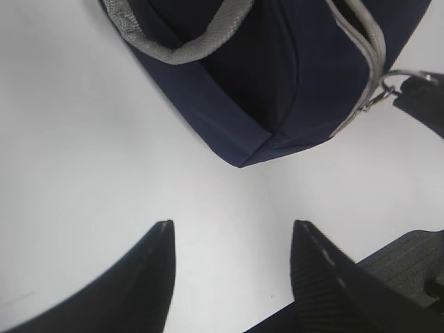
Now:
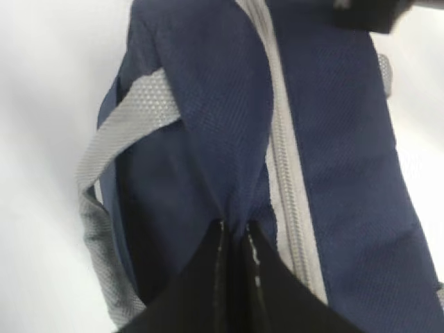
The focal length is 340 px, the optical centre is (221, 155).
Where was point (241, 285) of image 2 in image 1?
on the gripper
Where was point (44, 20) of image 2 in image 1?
out of view
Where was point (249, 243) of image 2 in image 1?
on the gripper
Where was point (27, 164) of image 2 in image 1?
out of view
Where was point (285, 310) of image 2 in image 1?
on the gripper
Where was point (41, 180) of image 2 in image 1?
out of view
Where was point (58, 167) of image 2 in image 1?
out of view
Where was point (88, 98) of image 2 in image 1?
out of view
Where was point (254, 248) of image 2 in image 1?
on the gripper
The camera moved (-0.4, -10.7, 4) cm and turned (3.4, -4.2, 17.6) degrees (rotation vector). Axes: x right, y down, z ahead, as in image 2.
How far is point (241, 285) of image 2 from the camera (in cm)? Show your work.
In image 1: it moves with the camera, so can't triangulate
Depth by eye ≈ 9.9 cm
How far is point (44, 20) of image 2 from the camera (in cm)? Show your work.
In image 1: out of view, so can't triangulate
Depth by eye ≈ 32.9 cm
